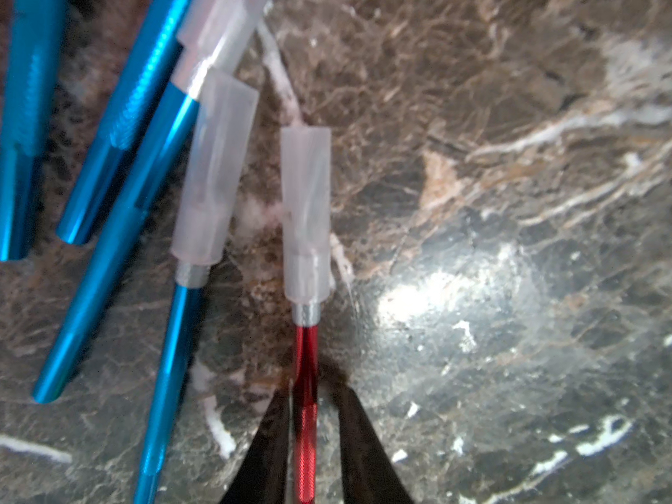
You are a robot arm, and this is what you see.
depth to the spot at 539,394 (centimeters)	10.8
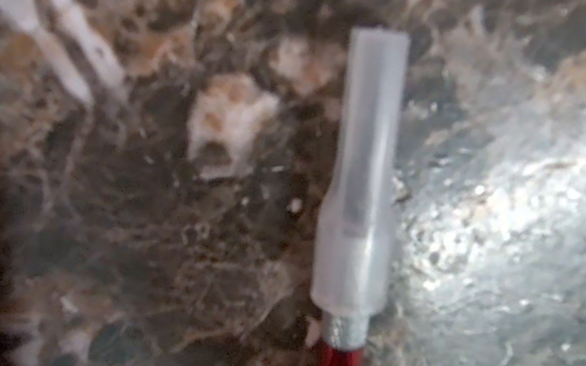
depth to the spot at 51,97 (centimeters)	7.3
